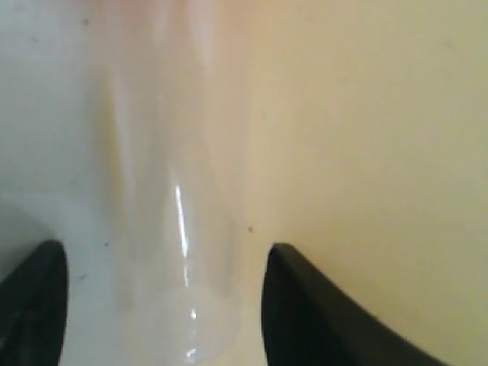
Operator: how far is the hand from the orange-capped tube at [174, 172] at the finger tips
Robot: 2.4 centimeters
